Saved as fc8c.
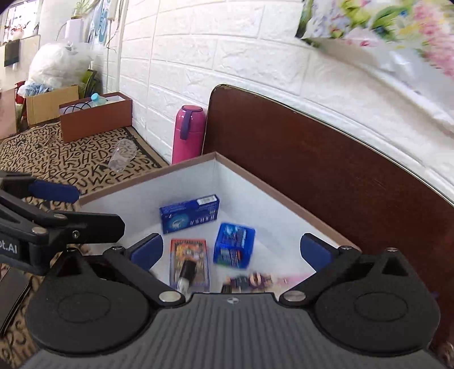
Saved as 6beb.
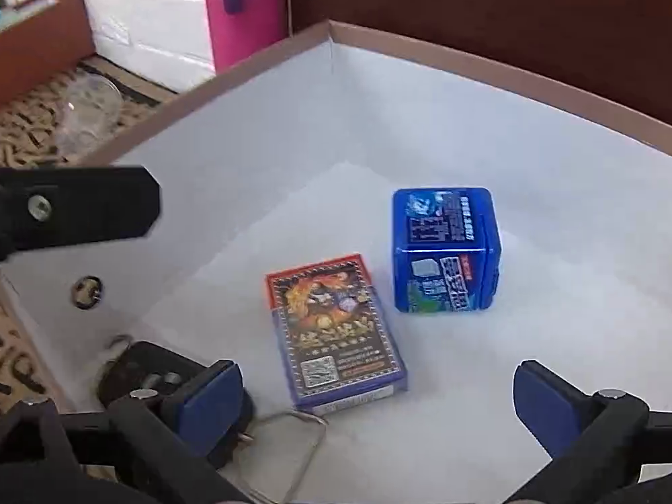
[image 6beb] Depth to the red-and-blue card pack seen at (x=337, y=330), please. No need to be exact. 27 centimetres
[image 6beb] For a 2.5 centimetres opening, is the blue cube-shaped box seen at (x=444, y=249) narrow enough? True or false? false
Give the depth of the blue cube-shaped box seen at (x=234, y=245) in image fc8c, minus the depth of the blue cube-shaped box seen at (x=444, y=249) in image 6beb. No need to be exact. 5 centimetres
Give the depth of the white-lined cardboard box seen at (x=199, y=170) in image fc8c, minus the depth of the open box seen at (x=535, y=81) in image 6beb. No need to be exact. 13 centimetres
